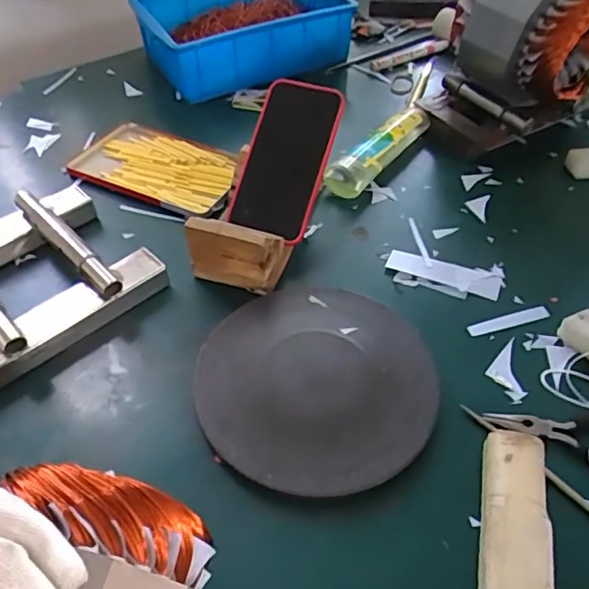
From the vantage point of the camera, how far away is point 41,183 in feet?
2.162

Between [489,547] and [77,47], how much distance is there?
3.358ft

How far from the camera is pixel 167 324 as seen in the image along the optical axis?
1.714 feet

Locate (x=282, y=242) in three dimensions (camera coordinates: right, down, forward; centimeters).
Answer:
(-1.2, -5.0, 53.5)

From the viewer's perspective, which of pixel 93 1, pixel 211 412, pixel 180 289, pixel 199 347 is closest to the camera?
pixel 211 412

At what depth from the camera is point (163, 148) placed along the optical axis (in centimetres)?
66.8

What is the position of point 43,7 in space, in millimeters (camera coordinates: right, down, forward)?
(-439, -503, 973)

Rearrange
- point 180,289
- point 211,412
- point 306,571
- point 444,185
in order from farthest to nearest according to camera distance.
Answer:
point 444,185, point 180,289, point 211,412, point 306,571

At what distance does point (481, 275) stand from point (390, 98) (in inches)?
14.59

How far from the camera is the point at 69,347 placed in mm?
499

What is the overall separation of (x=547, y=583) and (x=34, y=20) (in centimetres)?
110.9

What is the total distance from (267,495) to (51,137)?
21.15 inches

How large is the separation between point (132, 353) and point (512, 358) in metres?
0.338

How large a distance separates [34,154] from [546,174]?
62.8 cm

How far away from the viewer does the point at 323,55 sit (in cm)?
80.7

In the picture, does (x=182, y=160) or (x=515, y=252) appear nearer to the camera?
(x=515, y=252)

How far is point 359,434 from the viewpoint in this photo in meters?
0.419

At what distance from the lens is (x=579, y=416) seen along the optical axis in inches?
17.20

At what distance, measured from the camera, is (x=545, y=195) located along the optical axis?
0.642 meters

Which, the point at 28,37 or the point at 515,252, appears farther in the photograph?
the point at 28,37

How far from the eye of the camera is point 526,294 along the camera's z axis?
1.744 ft

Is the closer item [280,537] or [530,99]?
[280,537]

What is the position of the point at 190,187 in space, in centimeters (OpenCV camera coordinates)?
(-12.0, -12.3, 63.6)
